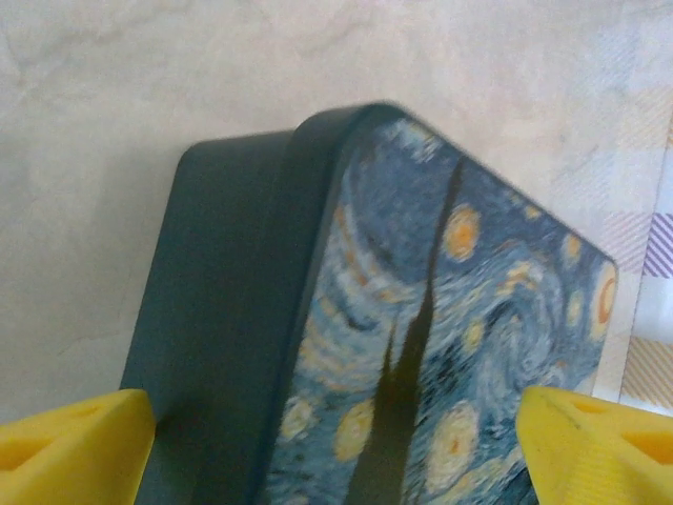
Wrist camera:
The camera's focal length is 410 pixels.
> How far is the surface at column 243, row 150 to the surface at column 453, row 433, in centimeters? Roughly is fine. Leave out the unit.
8
> Distance from camera: which is greater, the surface at column 453, row 433 or the surface at column 224, row 489?
surface at column 453, row 433
> In this image, which is closer: the surface at column 243, row 150 or the surface at column 319, row 100?
surface at column 243, row 150
> What's the 3D distance the surface at column 320, row 384 to the surface at column 432, row 91, in centimeters? Roughly is fine. Leave out the unit.
17
> Depth of the surface at column 432, row 91 from the viewer, in centimeters? Roughly is fine. Leave out the unit.
20
> Which is at less depth: the surface at column 523, row 418 or the surface at column 320, row 384?
surface at column 320, row 384
> Taking depth into account, what's the distance between the surface at column 319, row 100 and the surface at column 523, row 418, in centimeters? Roughly is fine. Leave out the unit.
12
